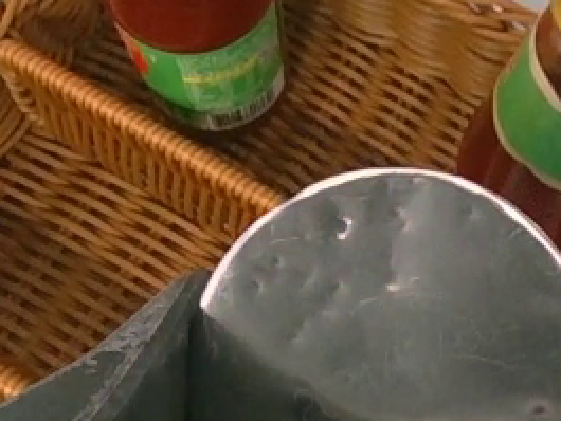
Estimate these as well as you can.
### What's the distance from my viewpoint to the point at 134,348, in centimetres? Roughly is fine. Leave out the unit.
11

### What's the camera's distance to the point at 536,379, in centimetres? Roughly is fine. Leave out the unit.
12

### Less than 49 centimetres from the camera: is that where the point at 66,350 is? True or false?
True

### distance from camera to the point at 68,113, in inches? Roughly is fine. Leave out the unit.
13

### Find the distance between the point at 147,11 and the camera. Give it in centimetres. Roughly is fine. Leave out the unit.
26

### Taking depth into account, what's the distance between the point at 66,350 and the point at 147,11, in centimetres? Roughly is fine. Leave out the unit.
13

